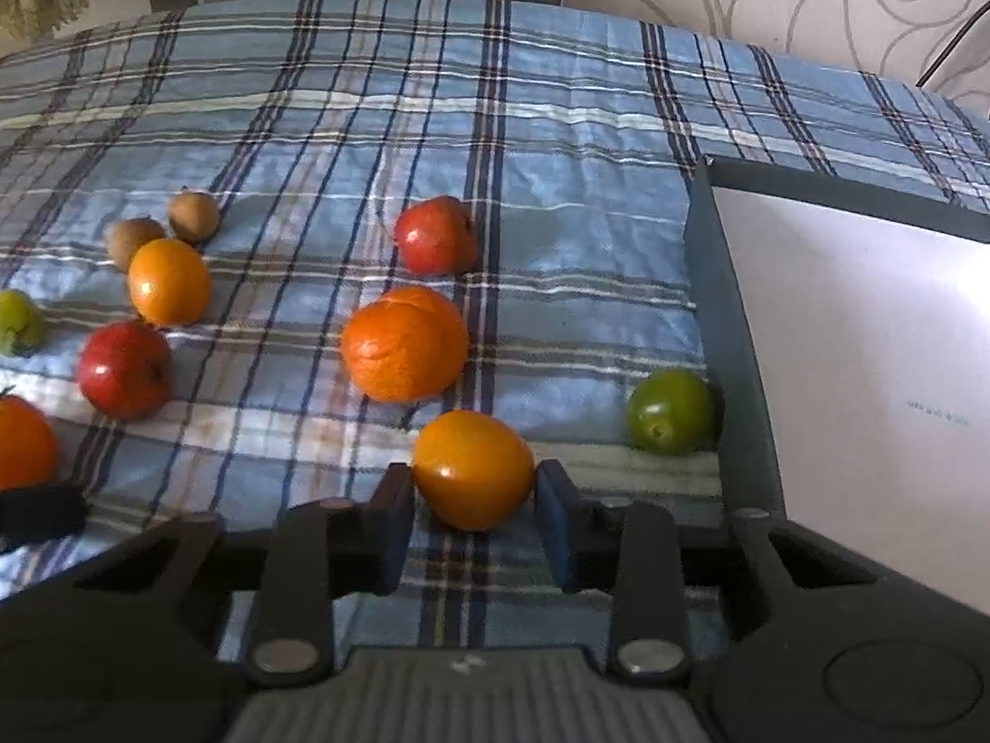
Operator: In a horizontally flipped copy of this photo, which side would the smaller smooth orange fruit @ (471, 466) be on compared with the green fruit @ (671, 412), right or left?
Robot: Right.
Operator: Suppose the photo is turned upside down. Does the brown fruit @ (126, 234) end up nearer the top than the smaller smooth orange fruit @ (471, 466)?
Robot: No.
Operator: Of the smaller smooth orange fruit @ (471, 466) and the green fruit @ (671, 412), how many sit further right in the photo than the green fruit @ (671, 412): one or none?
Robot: None.
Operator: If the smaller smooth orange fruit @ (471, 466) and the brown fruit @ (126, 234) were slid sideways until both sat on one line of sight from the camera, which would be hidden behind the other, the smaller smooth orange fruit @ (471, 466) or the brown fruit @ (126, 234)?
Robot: The brown fruit.
